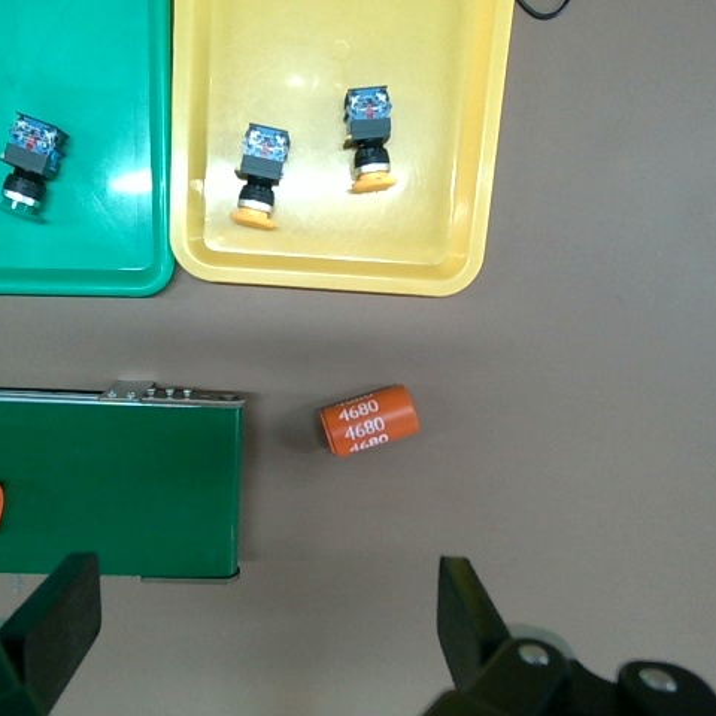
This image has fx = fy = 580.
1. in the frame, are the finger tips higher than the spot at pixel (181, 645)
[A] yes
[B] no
[A]
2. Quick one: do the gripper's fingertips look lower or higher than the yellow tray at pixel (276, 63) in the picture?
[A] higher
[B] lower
[B]
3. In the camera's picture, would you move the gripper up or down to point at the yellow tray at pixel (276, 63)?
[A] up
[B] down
[A]
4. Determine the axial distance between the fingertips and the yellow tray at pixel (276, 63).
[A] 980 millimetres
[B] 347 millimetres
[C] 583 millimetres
[B]
